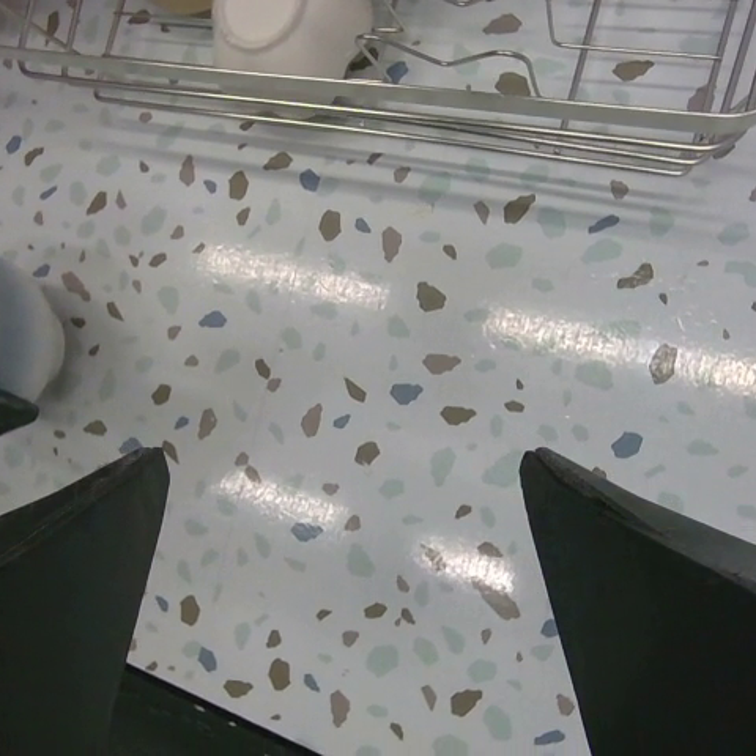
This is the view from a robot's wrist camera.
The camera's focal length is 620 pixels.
Query: For the dish rack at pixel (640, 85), what's the left/right correction for the gripper? Answer in cm.
Result: 15.8 to the right
Query: Is the white bowl at pixel (290, 38) further left than the gripper is? Yes or no?
Result: Yes
Query: tcp to the white bowl at pixel (290, 38) along the approach axis, how far
Answer in cm. Just the number.
Result: 26.5
Query: What distance along the pointing axis separates the jaws from the dish rack? Answer in cm. Just the number.
Result: 25.2
